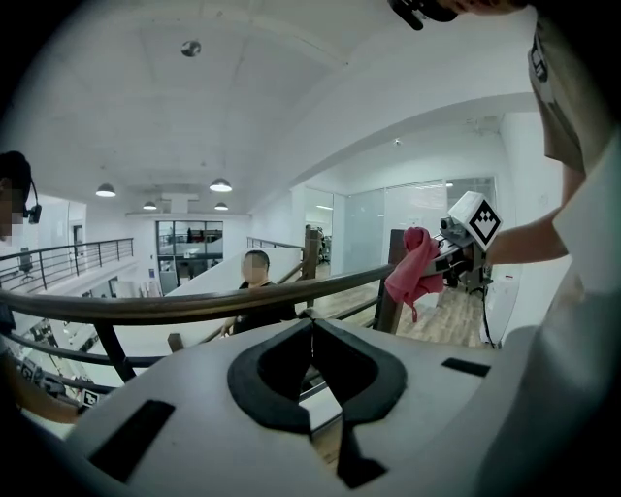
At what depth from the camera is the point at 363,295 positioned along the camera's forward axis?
3050 millimetres

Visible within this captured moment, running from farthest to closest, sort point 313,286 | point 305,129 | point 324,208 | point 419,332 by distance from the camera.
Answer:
1. point 324,208
2. point 305,129
3. point 419,332
4. point 313,286

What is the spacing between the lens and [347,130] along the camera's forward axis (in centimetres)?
142.3

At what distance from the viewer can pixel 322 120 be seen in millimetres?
1791

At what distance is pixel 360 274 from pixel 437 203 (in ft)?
9.174

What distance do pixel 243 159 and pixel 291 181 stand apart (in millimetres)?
2664

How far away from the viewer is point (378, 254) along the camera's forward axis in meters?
3.448

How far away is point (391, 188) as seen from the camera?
3050 millimetres

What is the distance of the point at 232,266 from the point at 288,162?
2.203 meters

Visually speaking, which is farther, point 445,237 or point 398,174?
point 398,174

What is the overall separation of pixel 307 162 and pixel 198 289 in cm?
250.7

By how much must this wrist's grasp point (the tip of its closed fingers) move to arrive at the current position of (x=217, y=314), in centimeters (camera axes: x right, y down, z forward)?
(-30.3, 15.6, 27.4)

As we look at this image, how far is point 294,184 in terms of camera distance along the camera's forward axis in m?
2.796

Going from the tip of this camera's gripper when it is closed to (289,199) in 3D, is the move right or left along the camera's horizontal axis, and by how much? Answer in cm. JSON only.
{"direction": "left", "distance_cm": 60.4}

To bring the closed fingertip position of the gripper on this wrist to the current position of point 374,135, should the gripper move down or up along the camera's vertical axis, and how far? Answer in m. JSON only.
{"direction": "up", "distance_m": 1.174}

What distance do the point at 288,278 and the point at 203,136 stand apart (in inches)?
157.66

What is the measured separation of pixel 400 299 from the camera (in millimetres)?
216

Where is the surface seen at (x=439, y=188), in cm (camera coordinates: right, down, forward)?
(242.2, -113.3, 220.6)

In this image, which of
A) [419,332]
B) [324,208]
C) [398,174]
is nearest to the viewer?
[419,332]

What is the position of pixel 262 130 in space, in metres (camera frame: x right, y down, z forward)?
(-1.216, -2.804, 2.866)

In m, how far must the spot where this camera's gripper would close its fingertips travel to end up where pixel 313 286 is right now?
0.498

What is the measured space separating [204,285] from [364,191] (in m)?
4.048

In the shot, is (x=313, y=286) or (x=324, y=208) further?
(x=324, y=208)

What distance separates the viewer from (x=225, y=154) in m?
3.521

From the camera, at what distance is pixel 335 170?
157.47 inches

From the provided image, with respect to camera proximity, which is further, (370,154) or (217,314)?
(370,154)

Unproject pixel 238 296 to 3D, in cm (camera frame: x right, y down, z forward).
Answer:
(-24.6, 16.1, 43.8)
